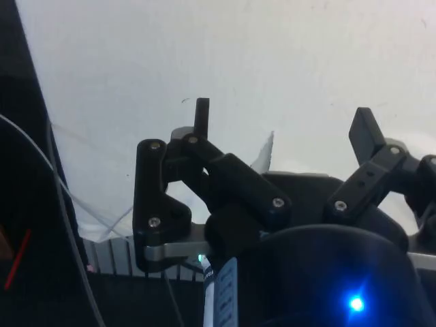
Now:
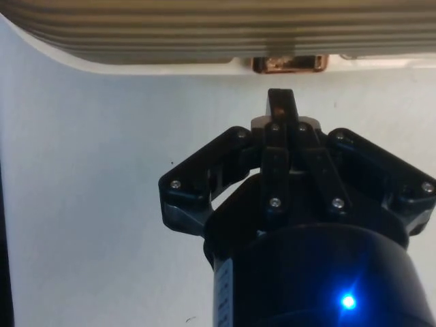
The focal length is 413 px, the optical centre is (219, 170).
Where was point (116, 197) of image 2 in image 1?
out of view
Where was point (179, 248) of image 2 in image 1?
[166, 36]
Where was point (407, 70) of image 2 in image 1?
out of view
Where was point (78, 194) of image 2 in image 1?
out of view
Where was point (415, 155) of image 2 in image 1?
out of view
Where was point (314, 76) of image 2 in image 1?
out of view
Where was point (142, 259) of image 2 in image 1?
[137, 47]
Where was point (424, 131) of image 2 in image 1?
out of view
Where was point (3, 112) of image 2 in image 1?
out of view
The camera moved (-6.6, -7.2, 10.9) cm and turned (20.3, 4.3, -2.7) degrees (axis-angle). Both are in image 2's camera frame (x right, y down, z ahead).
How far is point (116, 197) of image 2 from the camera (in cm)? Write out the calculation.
Same point in image 1: out of view, so can't triangulate
Depth: about 45.7 cm
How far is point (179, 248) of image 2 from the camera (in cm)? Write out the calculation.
Same point in image 1: (166, 36)
Lens distortion: small
Corrected for the turn = (166, 36) rotated by (-20.3, -4.3, 2.7) degrees = (140, 183)
Parallax in y = 183 - 248 = -65 px
Pixels from centre = 183 - 170 = 13 px
Depth = (focal length * move down - pixels from centre * move ahead) / parallax = (413 * (-7.2) - 13 * 10.9) / (-65) = (-2973.6 - 141.7) / (-65) = -3115.3 / (-65) = 47.9 cm
